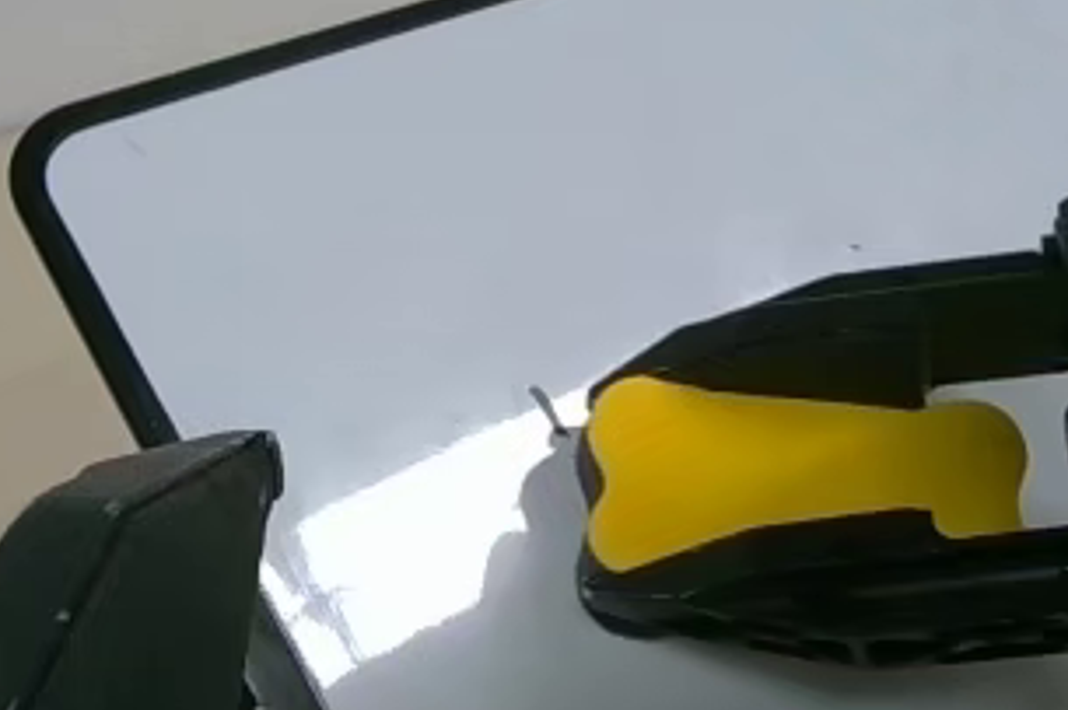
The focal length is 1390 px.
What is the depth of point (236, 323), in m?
0.200
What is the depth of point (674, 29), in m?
0.250
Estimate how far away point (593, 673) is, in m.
0.197
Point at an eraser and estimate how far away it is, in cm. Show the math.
Position in the image: (786, 484)
Edges: (597, 476), (1028, 461)
Size in the image = √((1028 − 597)² + (476 − 461)²) = 431 px
True size ≈ 6.1 cm
Distance from the camera = focal length × true size / size in the image = 1390 × 6.1 / 431 = 19.7 cm
